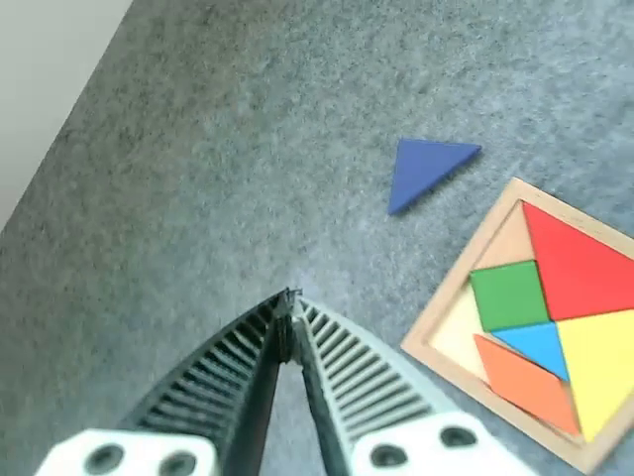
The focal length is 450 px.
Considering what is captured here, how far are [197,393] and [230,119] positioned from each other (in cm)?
25.6

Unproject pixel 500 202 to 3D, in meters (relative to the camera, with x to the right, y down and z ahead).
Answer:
(0.104, -0.020, 0.253)

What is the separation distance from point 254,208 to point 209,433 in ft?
0.783

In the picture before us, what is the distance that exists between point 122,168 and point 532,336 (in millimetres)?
307

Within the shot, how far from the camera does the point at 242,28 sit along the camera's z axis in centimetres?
31.1

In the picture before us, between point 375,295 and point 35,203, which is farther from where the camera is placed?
point 35,203

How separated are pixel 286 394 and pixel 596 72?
0.268 metres

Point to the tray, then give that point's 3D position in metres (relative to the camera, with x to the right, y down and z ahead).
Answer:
(446, 308), at (0.078, 0.042, 0.269)

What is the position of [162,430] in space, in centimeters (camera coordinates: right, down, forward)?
(-2.7, 3.4, 8.0)

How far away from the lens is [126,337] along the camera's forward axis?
0.348 m

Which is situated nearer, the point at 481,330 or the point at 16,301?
the point at 481,330

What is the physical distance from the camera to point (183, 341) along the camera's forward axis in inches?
13.03

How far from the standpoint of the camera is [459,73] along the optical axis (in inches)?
10.46

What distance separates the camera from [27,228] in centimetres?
38.0

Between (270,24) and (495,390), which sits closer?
(495,390)

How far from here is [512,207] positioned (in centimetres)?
25.1

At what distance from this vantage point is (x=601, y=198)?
0.800 feet

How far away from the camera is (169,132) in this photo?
332 mm
